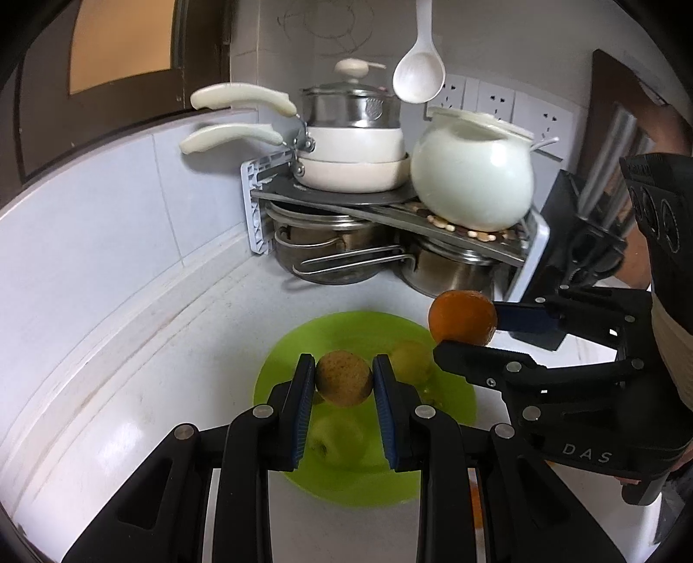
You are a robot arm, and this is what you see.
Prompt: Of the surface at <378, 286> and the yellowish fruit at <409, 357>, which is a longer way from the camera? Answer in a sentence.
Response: It would be the surface at <378, 286>.

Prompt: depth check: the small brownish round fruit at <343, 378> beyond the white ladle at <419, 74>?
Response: No.

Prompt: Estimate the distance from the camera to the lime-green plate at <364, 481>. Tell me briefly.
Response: Approximately 18.0 cm.

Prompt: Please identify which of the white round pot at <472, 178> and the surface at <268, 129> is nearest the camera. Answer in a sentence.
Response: The white round pot at <472, 178> is closer to the camera.

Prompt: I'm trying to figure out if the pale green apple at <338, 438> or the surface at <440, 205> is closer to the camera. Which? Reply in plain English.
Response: The pale green apple at <338, 438>, by the look of it.

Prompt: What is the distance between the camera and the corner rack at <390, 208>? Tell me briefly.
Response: 30.9 cm, roughly.

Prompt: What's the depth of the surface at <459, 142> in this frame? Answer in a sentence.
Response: It's about 21.3 cm away.

